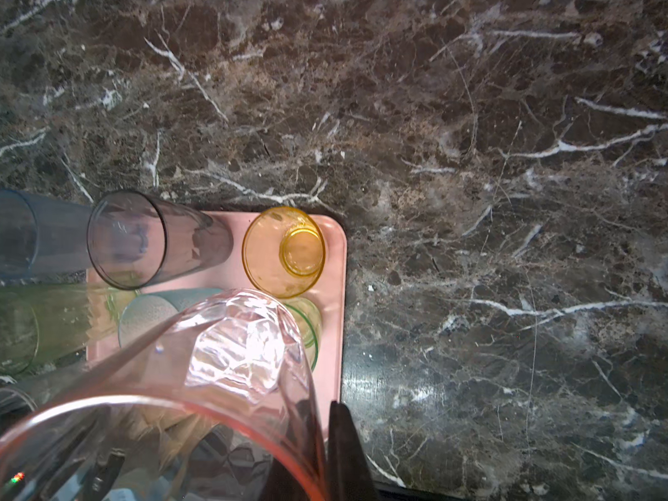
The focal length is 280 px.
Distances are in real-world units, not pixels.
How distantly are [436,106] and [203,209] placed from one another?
12.45 inches

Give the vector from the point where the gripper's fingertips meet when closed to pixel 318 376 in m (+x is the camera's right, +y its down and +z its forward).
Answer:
(-0.014, 0.097, 0.263)

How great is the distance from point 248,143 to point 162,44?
0.184 m

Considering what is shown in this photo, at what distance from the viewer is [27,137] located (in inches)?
16.30

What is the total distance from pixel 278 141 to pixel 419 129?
17.2cm

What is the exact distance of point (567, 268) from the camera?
0.323m

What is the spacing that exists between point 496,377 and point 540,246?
0.481 feet

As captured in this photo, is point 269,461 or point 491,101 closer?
point 269,461

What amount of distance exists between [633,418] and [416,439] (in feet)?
0.735

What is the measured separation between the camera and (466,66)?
333mm

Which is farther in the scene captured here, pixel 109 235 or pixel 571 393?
pixel 571 393

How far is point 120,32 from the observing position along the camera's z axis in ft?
1.278

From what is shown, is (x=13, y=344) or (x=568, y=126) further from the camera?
(x=568, y=126)

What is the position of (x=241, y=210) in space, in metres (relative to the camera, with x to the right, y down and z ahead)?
(-0.126, -0.049, 0.370)

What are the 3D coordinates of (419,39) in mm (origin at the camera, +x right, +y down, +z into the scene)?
(96, -227, 339)

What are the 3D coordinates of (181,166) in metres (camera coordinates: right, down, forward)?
(-0.213, -0.109, 0.381)

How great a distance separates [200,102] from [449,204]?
1.131ft

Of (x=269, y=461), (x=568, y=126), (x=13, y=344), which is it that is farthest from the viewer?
(x=568, y=126)

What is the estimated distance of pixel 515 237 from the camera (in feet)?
1.078

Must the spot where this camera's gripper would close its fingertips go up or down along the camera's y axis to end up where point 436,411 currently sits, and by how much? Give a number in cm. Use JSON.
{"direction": "down", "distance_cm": 12.7}

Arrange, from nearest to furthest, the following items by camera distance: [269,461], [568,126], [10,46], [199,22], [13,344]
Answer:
[269,461] → [13,344] → [568,126] → [199,22] → [10,46]

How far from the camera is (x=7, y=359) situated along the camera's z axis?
9.67 inches

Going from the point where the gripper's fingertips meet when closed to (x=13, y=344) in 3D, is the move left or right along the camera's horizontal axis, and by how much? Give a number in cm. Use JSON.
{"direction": "left", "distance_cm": 30.1}

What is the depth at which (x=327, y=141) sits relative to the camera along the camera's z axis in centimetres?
35.4

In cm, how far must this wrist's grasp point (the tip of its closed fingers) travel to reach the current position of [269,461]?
3.4

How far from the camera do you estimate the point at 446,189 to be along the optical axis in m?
0.337

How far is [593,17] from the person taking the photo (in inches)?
12.48
